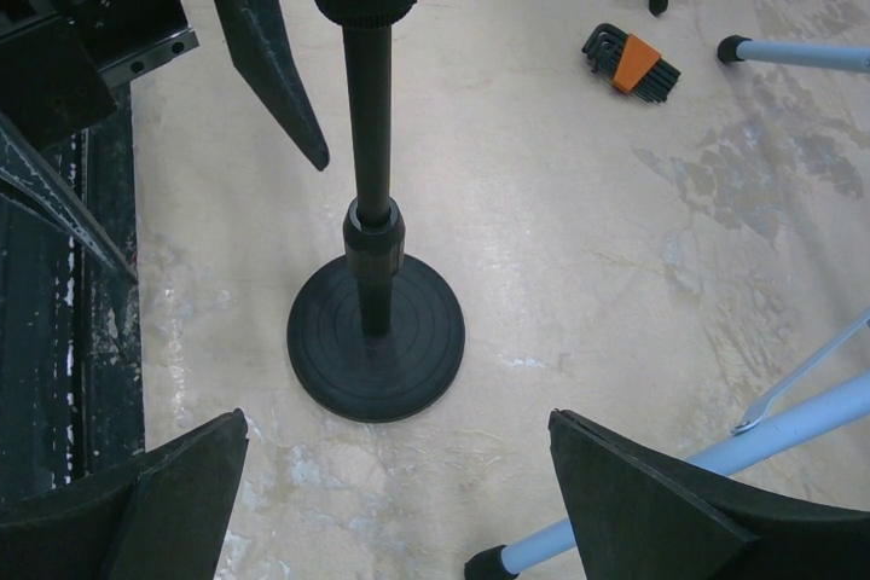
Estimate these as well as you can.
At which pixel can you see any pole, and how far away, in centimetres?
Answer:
x=376, y=328, 30 centimetres
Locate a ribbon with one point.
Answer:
No ribbon visible
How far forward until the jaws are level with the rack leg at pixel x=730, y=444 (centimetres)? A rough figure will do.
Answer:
3 centimetres
